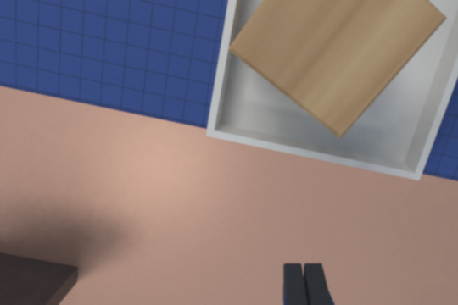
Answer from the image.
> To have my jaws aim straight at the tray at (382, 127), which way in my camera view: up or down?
up
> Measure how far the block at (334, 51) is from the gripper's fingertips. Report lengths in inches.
3.4 inches
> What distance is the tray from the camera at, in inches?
6.2 inches
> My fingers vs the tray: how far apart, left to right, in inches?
1.6 inches to the right
